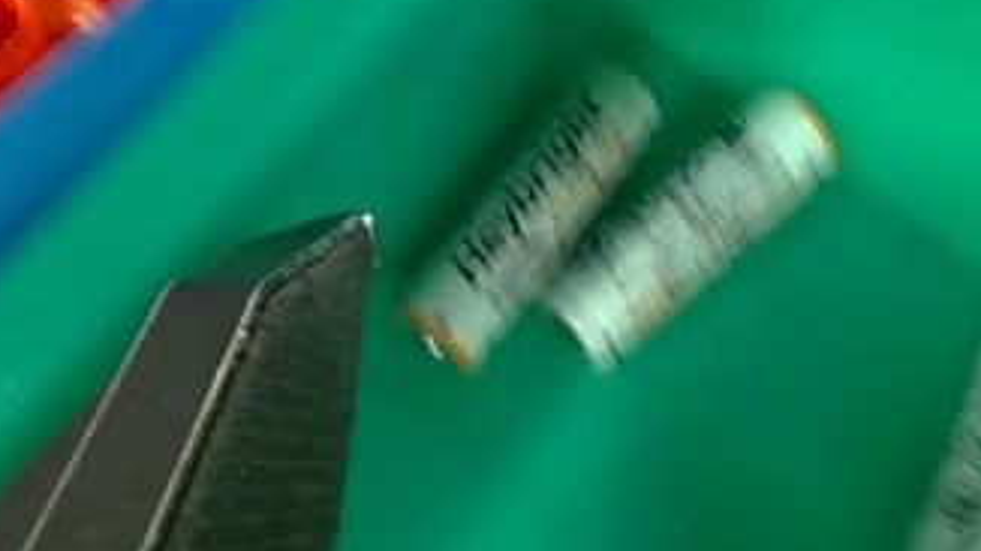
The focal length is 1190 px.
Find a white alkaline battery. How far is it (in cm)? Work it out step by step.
Position in the image: (549, 194)
Endpoints: (431, 347), (640, 82)
Span in pixels = sqrt((640 - 431)^2 + (347 - 82)^2) = 337 px
Real span ≈ 5.2 cm
Depth = focal length * real span / span in pixels = 1190 * 5.2 / 337 = 18.4 cm
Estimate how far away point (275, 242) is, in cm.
9.1
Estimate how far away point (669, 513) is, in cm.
17.4
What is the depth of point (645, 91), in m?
0.19
